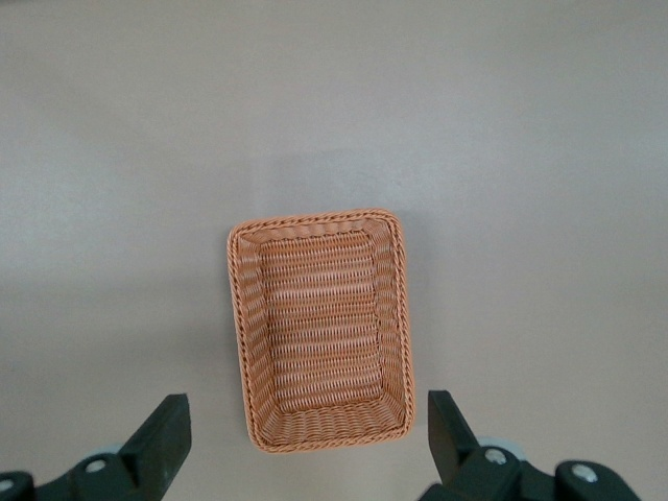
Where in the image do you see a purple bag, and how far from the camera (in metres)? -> Not in the image.
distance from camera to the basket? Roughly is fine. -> 0.58 meters.
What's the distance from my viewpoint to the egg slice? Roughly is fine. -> Egg slice not found.
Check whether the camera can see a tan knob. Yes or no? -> No.
